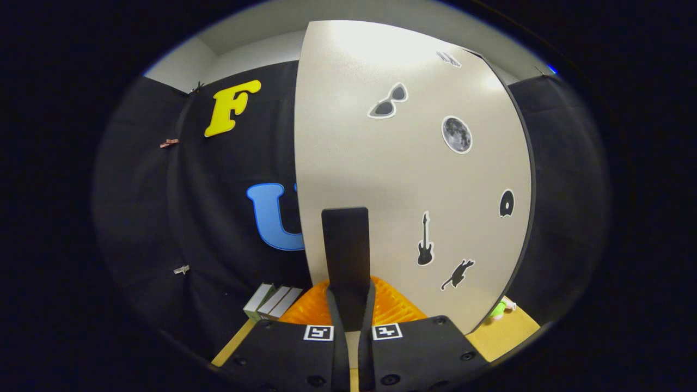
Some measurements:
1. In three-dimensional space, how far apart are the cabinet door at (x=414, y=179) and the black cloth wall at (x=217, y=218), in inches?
approx 33 inches
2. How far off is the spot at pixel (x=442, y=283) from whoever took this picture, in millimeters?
I'd estimate 174 millimeters.
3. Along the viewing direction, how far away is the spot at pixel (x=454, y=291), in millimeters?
It's 177 millimeters away.
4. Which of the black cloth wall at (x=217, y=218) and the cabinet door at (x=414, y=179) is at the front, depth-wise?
The cabinet door, it seems.
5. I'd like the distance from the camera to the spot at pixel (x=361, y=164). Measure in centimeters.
It's roughly 15 centimeters from the lens.
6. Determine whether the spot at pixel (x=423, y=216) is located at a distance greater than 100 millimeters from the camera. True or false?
True
